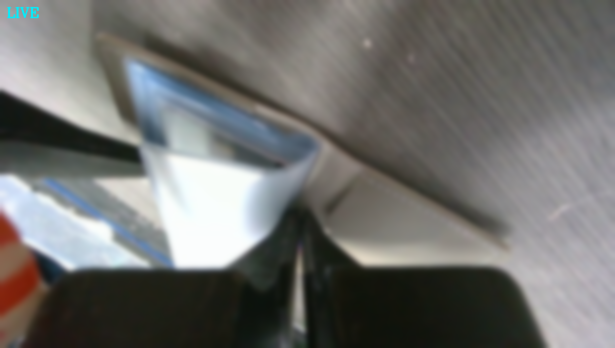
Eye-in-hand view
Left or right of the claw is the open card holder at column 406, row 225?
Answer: Right
